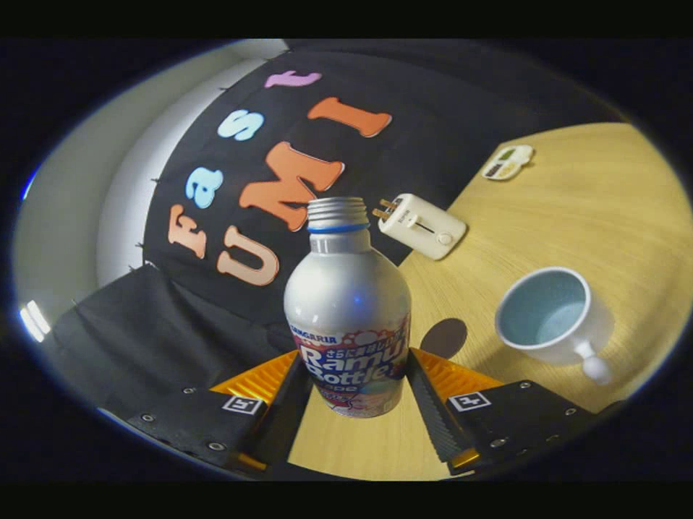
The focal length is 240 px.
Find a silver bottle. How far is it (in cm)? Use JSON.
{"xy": [349, 311], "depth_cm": 9.9}
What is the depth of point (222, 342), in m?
1.209
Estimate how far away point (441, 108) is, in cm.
57.2
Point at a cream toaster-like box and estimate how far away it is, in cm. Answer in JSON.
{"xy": [422, 225], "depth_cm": 49.6}
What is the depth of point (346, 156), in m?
0.745
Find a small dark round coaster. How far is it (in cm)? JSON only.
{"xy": [444, 337], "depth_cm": 35.3}
